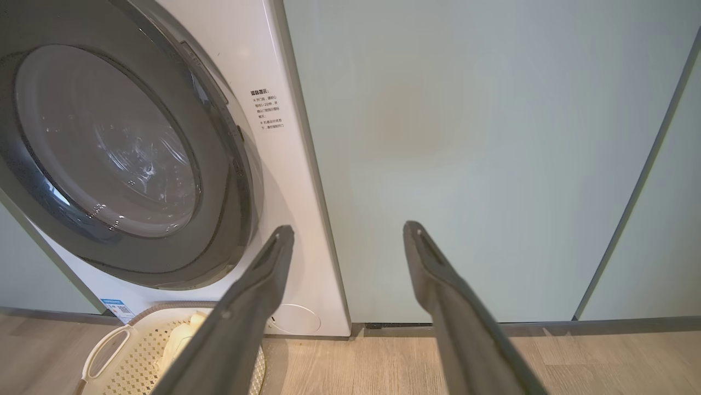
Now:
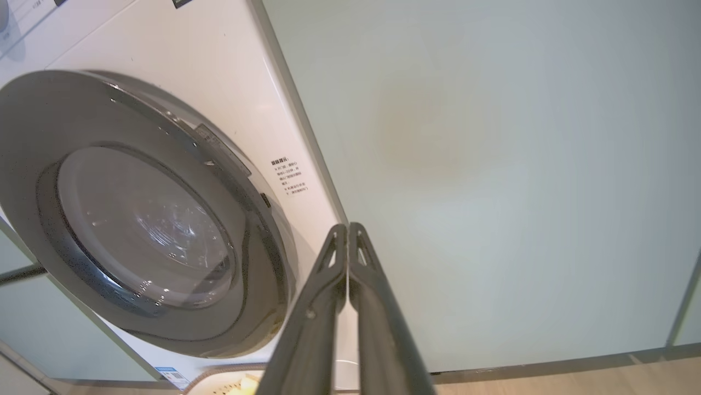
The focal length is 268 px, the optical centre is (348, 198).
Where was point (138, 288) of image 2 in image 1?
[91, 210]
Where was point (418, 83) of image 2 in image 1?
[402, 38]
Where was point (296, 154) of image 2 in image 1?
[276, 88]
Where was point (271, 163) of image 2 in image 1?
[251, 93]
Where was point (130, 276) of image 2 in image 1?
[83, 196]
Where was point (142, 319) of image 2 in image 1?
[93, 242]
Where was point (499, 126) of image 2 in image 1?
[466, 94]
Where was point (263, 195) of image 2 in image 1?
[238, 128]
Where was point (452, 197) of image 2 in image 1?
[415, 155]
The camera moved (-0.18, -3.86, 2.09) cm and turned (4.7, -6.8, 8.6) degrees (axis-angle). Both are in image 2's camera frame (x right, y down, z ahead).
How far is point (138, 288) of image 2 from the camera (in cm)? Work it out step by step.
Match in image 1: (91, 210)
Lens distortion: too large to triangulate
Depth by eye ~ 46.1 cm
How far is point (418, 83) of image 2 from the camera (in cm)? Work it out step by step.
Match in image 1: (402, 38)
Lens distortion: small
Without the rotation = (402, 38) rotated by (-4.7, 6.8, -8.6) degrees = (410, 54)
Disparity in y = 54 - 83 = -29 px
Pixels from centre = 54 - 198 = -144 px
Depth = (focal length * move down - pixels from centre * move ahead) / disparity = (268 * (-3.86) - (-144) * 2.09) / (-29) = (-1034.48 - (-300.96)) / (-29) = -733.52 / (-29) = 25.3 cm
